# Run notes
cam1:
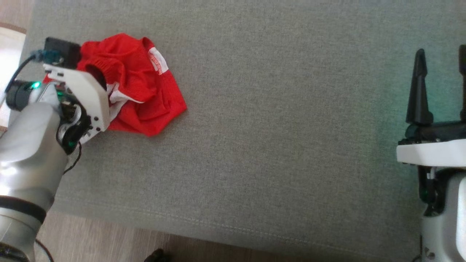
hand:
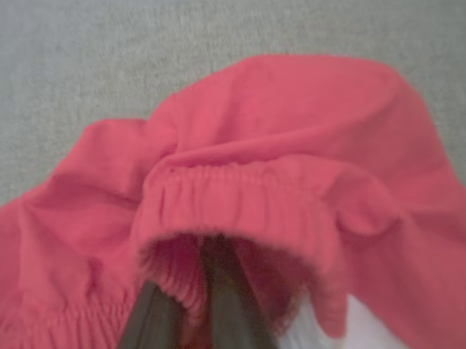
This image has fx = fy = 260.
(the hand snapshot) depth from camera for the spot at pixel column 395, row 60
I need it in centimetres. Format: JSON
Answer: {"value_cm": 13.3}
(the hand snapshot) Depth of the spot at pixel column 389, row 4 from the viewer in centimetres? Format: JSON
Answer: {"value_cm": 14.5}
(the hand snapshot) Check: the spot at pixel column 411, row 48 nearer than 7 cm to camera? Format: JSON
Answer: {"value": false}
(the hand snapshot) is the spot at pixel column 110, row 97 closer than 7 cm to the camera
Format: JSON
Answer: {"value": false}
